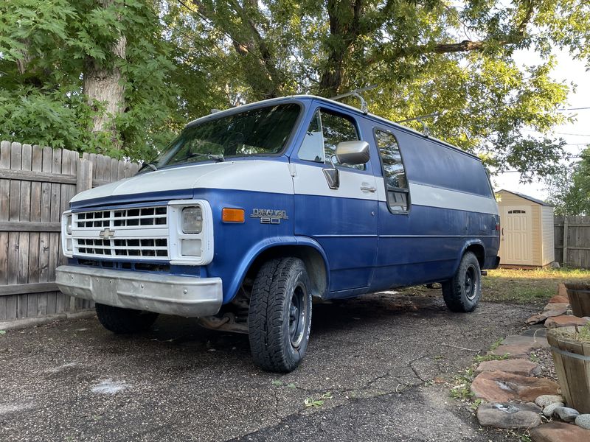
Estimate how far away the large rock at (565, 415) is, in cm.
265.8
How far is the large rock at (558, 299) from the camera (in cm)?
636.7
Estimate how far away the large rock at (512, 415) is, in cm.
275.2
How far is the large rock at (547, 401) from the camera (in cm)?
289.1
